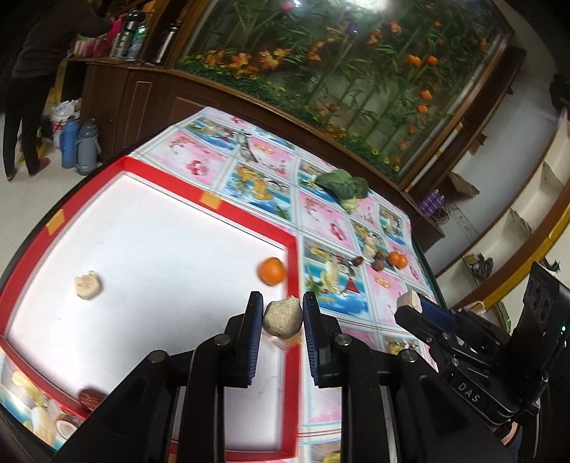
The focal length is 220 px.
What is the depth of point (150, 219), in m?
0.20
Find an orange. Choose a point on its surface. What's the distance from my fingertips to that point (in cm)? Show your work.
Where the fingertips would meet: pixel (282, 298), depth ~ 13.1 cm
Orange: pixel (271, 269), depth ~ 22.7 cm
Forward = object depth - fingertip depth = 22.7 - 13.1 = 9.6 cm
Right of the fingertips ~ -1.1 cm
Down from the fingertips ~ -0.6 cm
Total distance = sqrt(forward**2 + right**2 + down**2) = sqrt(9.6**2 + (-1.1)**2 + (-0.6)**2) = 9.7 cm
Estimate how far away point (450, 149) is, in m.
1.18
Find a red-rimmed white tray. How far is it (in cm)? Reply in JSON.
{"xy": [175, 254], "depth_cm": 19.5}
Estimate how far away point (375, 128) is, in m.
1.19
